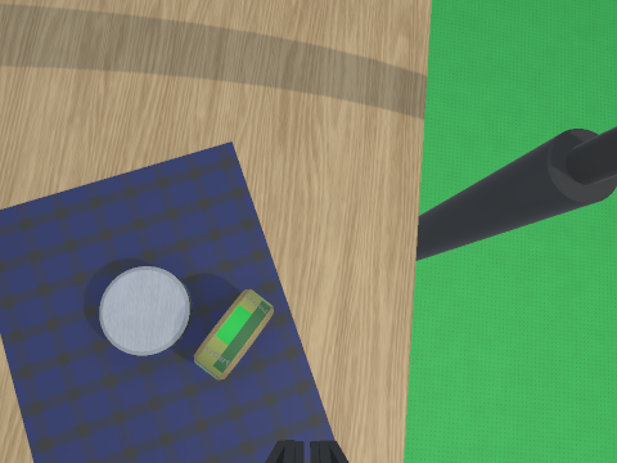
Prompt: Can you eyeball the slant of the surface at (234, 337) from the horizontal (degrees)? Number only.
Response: 1

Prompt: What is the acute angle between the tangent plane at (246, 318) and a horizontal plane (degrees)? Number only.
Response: 25

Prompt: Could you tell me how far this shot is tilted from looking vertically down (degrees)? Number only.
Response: 13

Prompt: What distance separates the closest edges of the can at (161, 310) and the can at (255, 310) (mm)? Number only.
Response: 22

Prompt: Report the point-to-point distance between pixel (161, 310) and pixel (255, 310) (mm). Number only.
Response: 97

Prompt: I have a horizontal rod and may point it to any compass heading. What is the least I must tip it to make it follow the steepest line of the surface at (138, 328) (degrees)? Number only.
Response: 0

